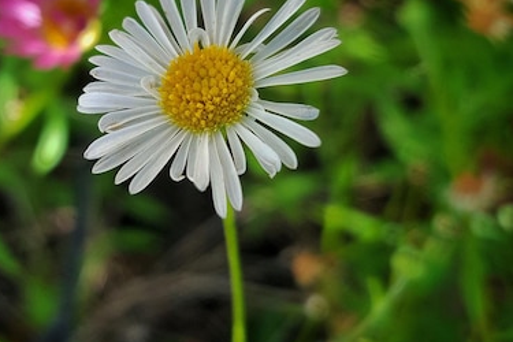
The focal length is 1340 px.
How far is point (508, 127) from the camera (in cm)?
16.6
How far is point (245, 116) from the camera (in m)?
0.112
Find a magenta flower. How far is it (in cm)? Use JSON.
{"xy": [51, 8], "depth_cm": 14.9}
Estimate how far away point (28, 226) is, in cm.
19.4
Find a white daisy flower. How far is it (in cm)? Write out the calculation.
Position in the image: (204, 90)
Endpoints: (86, 151), (335, 30)
Span in pixels = sqrt((335 - 86)^2 + (151 - 30)^2) = 277 px
Real span: about 2.3 cm
Depth = focal length * real span / span in pixels = 1340 * 2.3 / 277 = 11.1 cm
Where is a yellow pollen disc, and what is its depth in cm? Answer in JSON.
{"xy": [207, 89], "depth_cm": 11.0}
